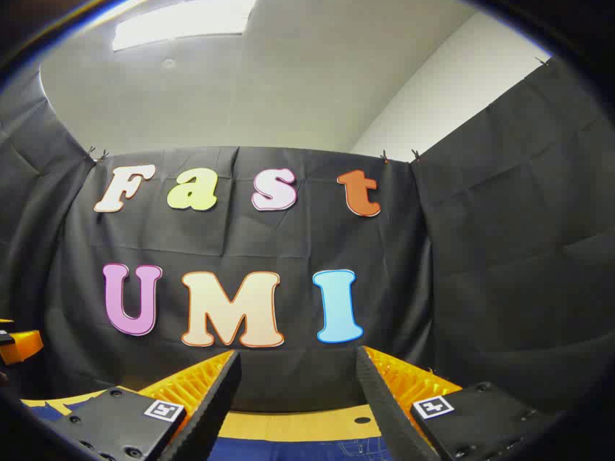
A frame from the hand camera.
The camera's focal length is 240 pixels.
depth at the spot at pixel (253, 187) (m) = 0.84
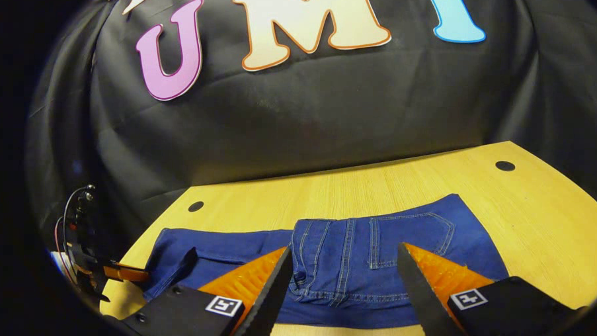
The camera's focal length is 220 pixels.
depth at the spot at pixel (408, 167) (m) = 0.51
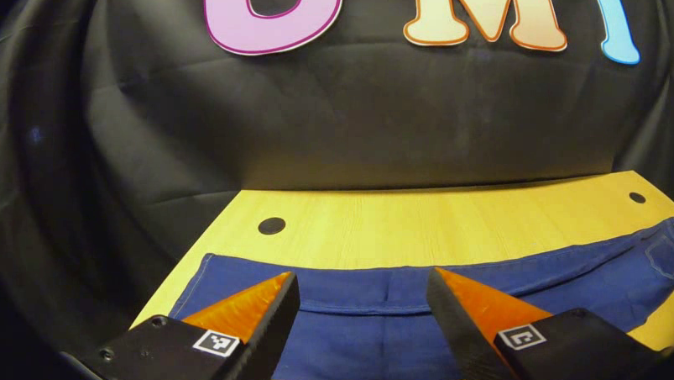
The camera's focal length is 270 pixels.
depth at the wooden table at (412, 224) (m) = 0.44
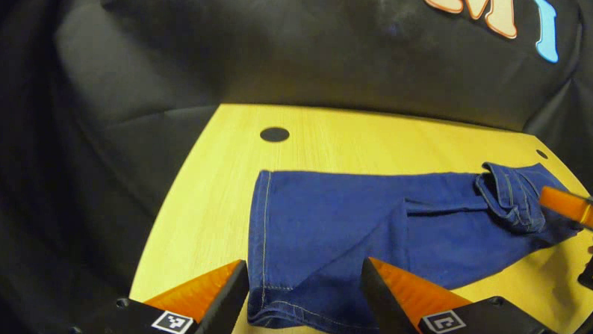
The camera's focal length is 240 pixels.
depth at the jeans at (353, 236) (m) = 0.27
